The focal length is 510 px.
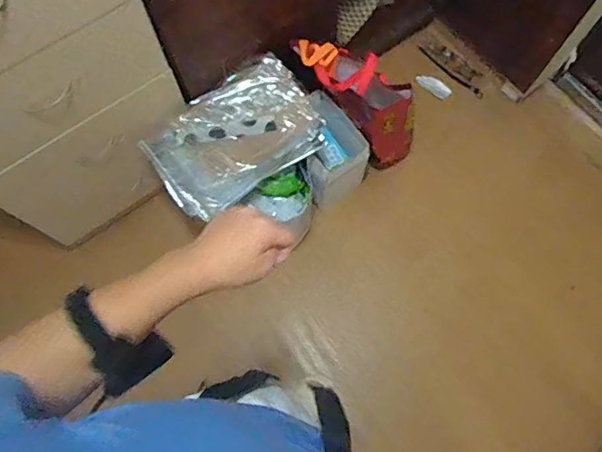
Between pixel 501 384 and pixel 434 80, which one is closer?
pixel 501 384

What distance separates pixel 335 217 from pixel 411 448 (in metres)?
0.77

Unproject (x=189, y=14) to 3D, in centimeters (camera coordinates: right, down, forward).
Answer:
(-24.1, -45.7, 109.3)

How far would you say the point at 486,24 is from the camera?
5.420ft

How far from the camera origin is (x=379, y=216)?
5.818ft

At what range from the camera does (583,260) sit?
1.61 metres

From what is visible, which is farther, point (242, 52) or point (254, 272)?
point (242, 52)

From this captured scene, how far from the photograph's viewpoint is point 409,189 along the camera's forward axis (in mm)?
1789

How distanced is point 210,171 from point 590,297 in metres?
1.22

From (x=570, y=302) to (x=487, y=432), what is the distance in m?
0.48

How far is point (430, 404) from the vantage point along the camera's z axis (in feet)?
5.14

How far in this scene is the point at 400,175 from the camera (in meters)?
1.80

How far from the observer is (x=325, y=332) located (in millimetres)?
1685

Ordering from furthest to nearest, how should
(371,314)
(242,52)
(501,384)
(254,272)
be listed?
1. (371,314)
2. (501,384)
3. (242,52)
4. (254,272)

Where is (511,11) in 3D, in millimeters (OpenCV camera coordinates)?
(657, -669, 1579)

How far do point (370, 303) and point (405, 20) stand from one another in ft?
3.17

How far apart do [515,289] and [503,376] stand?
0.29 metres

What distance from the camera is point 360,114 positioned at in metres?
1.31

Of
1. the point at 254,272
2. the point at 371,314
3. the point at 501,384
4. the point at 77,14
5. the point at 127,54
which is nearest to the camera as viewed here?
the point at 254,272

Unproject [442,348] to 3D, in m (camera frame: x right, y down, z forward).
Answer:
(0.457, 0.397, 1.634)

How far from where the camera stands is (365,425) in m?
1.59

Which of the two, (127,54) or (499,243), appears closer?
(127,54)

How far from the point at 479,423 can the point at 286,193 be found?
88.4 centimetres
